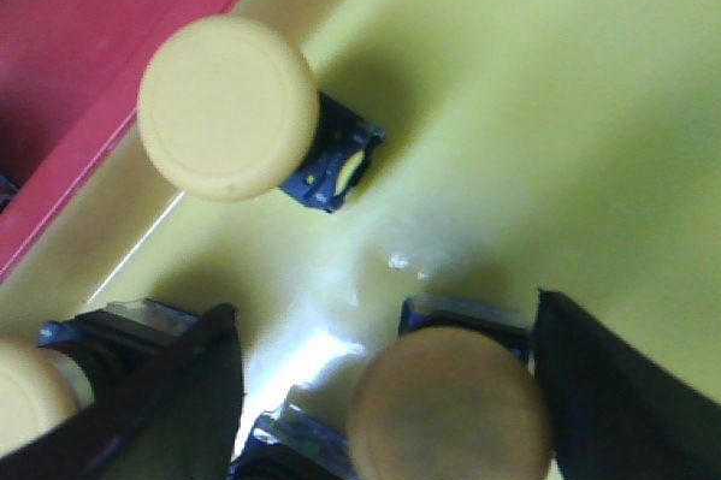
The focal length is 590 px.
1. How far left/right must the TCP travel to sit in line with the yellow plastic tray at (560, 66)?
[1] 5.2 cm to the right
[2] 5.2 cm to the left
[1]
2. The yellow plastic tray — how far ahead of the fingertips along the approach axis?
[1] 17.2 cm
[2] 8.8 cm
[2]
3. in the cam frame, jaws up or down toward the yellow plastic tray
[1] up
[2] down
[1]
